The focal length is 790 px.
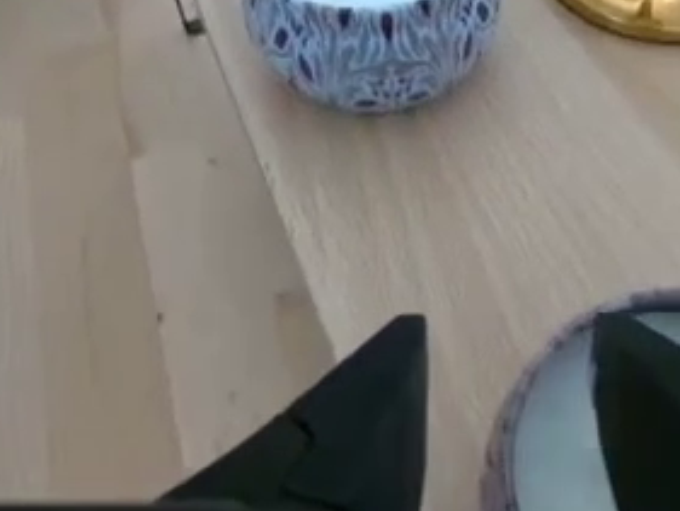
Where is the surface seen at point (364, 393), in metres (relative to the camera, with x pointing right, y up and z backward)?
(0.003, -0.014, -0.080)

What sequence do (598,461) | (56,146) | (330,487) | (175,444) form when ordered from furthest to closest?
(56,146)
(175,444)
(598,461)
(330,487)

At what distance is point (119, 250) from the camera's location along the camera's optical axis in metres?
0.359

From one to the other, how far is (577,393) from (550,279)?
52 millimetres

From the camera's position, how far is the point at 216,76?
416 millimetres

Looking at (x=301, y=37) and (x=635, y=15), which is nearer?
(x=301, y=37)

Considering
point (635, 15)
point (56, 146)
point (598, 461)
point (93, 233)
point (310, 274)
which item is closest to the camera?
point (598, 461)

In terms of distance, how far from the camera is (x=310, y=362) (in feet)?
1.046

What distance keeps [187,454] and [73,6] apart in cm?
28.2

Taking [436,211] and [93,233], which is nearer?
[436,211]

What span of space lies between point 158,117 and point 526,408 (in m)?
0.328

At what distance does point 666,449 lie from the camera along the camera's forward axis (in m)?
0.077

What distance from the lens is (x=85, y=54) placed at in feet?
1.425

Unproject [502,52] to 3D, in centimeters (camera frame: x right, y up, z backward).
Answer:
(4.2, 5.3, -19.8)

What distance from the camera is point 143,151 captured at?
1.283 feet

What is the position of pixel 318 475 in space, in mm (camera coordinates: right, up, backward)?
(-2, -17, -64)

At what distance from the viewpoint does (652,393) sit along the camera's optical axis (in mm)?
80

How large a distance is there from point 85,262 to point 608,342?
0.300 m

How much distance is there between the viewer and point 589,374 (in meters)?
0.111

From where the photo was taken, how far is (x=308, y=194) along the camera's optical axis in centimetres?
17.9

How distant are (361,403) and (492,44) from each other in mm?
146

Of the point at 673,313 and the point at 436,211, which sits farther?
the point at 436,211

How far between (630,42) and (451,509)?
0.130 meters
